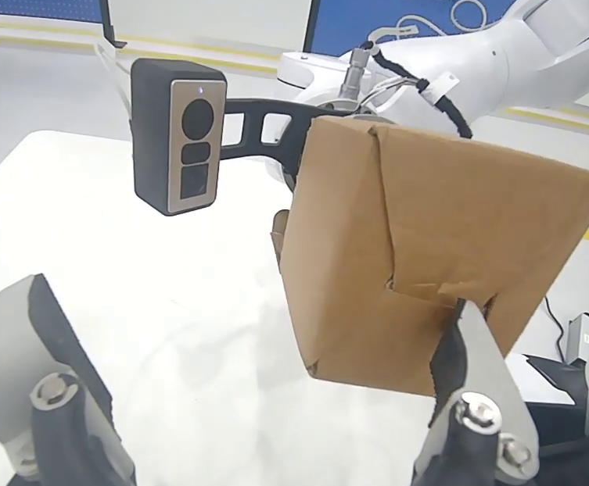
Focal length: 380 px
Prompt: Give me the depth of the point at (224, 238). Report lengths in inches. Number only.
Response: 20

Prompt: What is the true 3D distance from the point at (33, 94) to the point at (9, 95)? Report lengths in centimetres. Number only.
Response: 12

